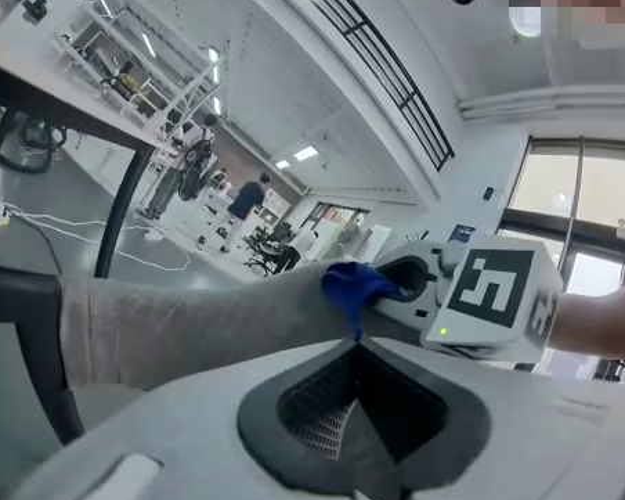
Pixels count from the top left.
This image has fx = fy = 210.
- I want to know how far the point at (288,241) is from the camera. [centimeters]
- roughly 470.4 cm
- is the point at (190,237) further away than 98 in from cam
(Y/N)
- Y
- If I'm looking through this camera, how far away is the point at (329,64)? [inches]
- roughly 72.6 in
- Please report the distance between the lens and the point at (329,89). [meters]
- roughly 2.080 m
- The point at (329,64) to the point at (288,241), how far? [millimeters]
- roughly 3475 mm
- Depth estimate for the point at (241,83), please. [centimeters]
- roughly 369.1 cm
